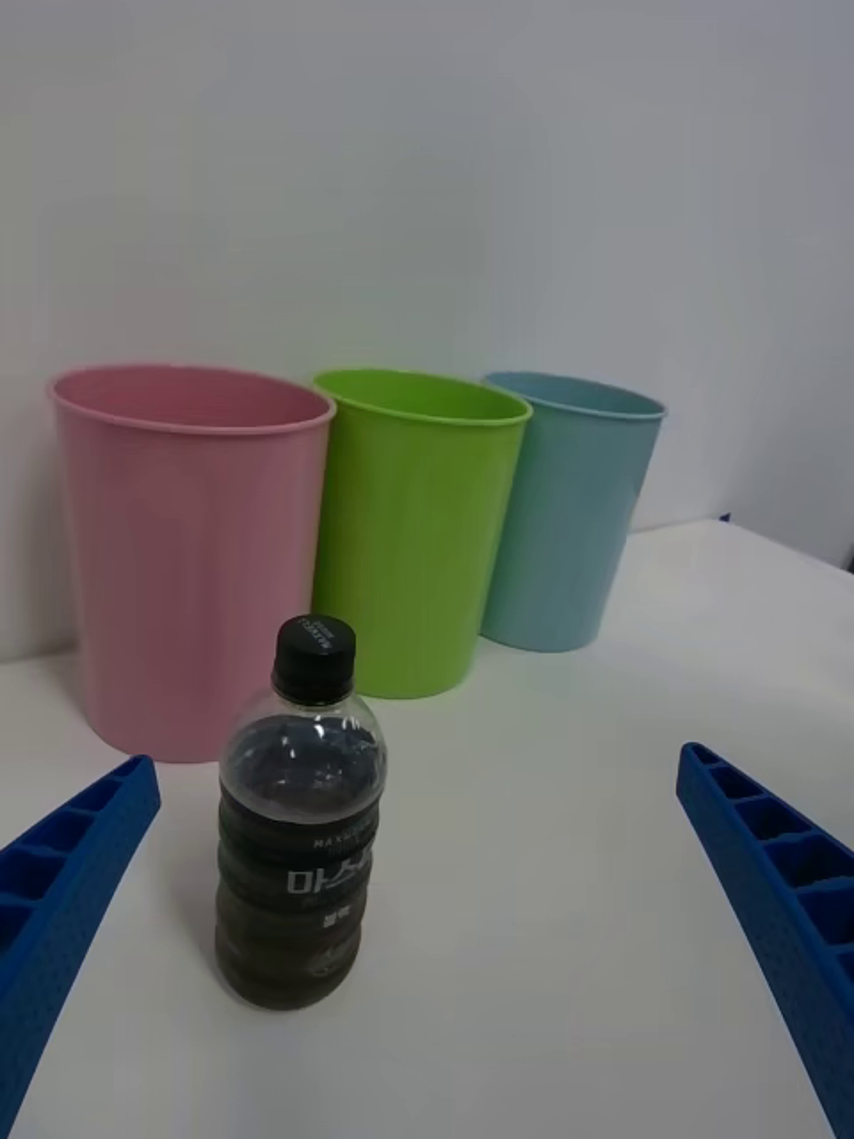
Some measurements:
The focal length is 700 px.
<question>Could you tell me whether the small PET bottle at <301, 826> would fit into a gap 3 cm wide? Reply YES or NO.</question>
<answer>NO</answer>
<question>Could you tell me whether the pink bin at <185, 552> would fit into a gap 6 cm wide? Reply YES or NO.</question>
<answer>NO</answer>
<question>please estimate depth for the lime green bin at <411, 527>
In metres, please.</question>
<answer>0.482 m</answer>
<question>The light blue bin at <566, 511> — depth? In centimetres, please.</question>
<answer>57.8 cm</answer>
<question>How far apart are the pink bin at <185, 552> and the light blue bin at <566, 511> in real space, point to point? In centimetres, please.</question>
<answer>31.7 cm</answer>
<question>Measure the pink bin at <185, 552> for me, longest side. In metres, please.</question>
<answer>0.269 m</answer>
